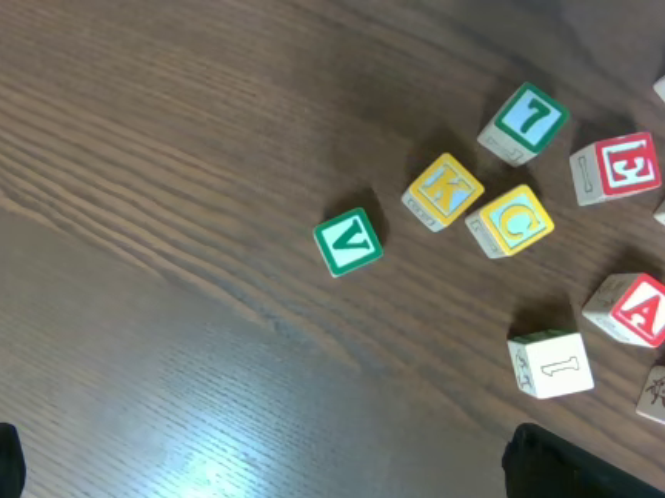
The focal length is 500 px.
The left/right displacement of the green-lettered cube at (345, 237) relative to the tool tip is 4.9 cm right.
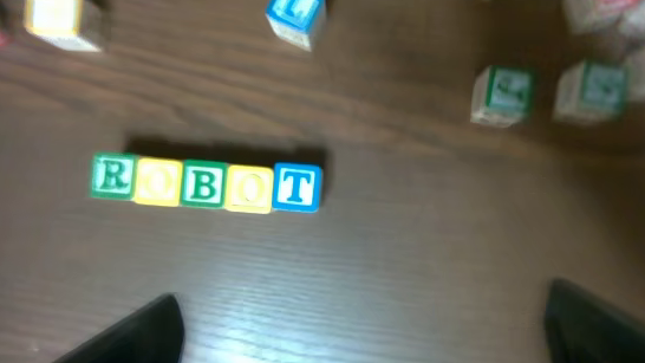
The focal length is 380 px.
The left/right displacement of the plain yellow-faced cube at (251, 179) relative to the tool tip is 6.7 cm left.
